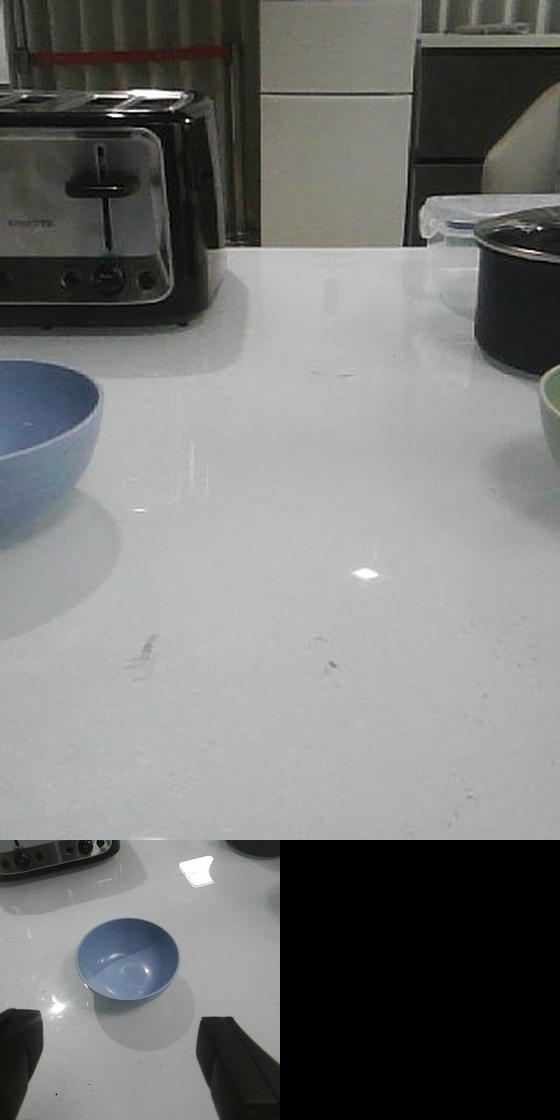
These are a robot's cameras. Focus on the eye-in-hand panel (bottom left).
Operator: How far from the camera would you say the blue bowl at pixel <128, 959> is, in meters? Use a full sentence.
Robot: Seen from the camera, the blue bowl at pixel <128, 959> lies at a depth of 0.422 meters.
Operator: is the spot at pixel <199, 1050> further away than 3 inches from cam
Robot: Yes
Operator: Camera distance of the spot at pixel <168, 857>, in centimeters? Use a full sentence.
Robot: The camera sees the spot at pixel <168, 857> at a depth of 57.7 centimeters.
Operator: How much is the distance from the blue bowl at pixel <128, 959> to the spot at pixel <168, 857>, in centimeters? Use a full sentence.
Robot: Taking depth into account, the blue bowl at pixel <128, 959> and the spot at pixel <168, 857> are 27.8 centimeters apart.
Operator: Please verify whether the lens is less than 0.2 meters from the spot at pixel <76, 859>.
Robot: No
